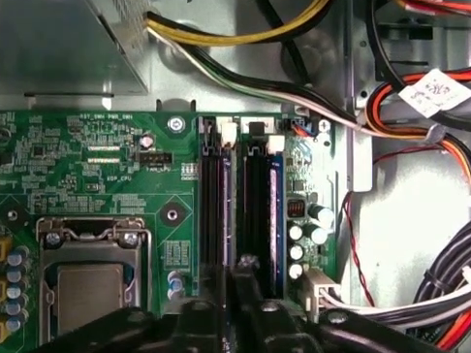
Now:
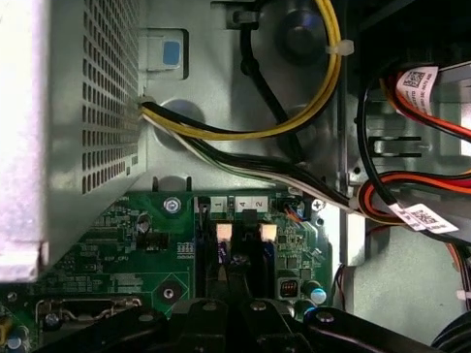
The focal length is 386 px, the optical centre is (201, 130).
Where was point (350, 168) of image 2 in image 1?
[357, 93]
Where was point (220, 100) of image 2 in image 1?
[225, 23]
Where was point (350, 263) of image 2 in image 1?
[357, 189]
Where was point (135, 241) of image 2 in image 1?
[138, 161]
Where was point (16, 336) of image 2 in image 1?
[17, 254]
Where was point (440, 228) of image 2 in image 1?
[454, 98]
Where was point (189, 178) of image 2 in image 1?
[193, 101]
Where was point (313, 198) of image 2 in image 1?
[320, 116]
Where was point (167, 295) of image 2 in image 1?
[170, 216]
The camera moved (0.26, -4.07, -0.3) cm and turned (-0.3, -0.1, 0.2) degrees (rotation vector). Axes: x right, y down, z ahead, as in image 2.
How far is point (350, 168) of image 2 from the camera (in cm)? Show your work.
Match in image 1: (357, 93)
Lens distortion: small
Corrected for the turn = (357, 93) rotated by (0.3, 0.1, -0.2) degrees = (358, 90)
Parallax in y = 90 − 168 = -78 px
Pixels from centre = 90 − 130 = -40 px
Depth = (focal length × move down − pixels from centre × move ahead) ÷ parallax = (386 × (-4.07) − (-40) × (-0.3)) ÷ (-78) = (-1571.02 − 12) ÷ (-78) = -1583.02 ÷ (-78) = 20.3 cm
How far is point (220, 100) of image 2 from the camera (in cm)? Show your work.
Match in image 1: (225, 23)
Lens distortion: small
Corrected for the turn = (225, 23) rotated by (0.3, 0.1, -0.2) degrees = (225, 21)
Parallax in y = 21 − 100 = -79 px
Pixels from centre = 21 − 130 = -109 px
Depth = (focal length × move down − pixels from centre × move ahead) ÷ parallax = (386 × (-4.07) − (-109) × (-0.3)) ÷ (-79) = (-1571.02 − 32.7) ÷ (-79) = -1603.72 ÷ (-79) = 20.3 cm
